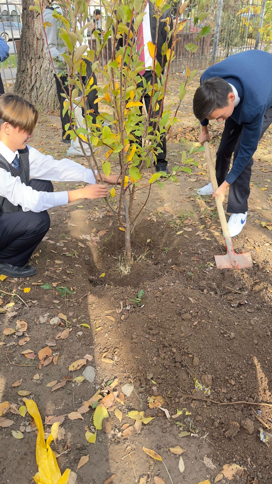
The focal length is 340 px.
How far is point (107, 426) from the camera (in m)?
1.809
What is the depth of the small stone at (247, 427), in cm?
182.4
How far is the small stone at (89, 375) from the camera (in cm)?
204.3
